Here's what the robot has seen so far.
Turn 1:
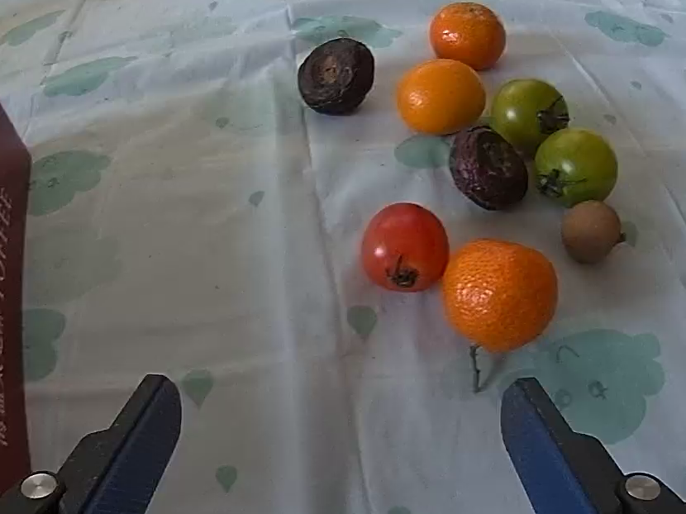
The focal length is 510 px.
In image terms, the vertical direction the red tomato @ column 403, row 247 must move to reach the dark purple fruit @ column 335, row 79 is up.
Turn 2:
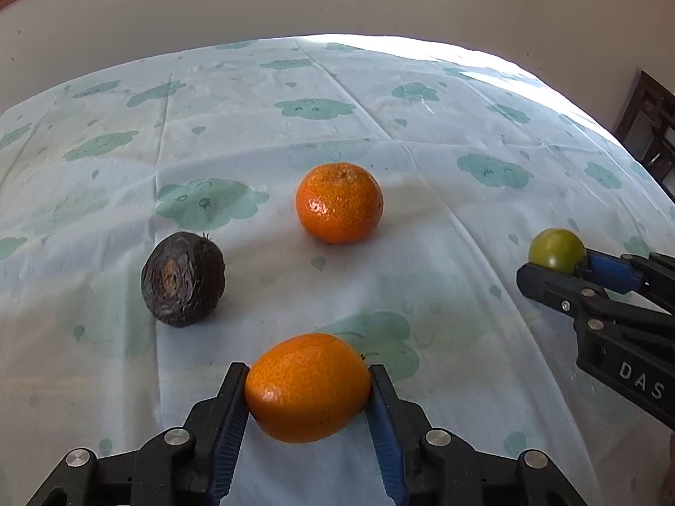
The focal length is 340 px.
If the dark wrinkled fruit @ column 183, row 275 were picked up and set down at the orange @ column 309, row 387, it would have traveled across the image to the right.
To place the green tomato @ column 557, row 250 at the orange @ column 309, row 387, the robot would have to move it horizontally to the left in the image.
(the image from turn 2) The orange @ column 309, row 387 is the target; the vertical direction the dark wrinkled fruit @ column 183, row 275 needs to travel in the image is down.
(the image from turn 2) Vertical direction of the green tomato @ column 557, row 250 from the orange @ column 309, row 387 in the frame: up
